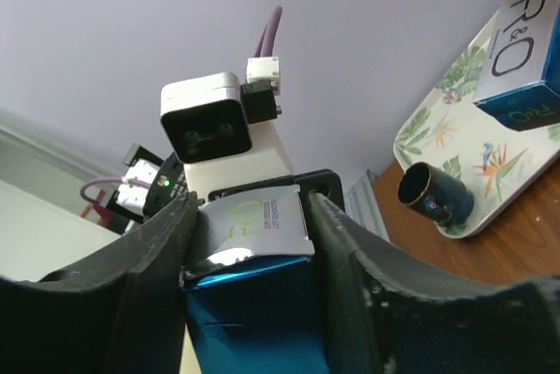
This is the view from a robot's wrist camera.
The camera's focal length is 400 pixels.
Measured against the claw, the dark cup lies right.
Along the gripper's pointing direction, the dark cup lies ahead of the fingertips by 19.4 cm.
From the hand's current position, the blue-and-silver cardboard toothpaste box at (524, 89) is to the right.
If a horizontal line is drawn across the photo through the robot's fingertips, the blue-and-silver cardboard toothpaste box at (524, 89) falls above it.
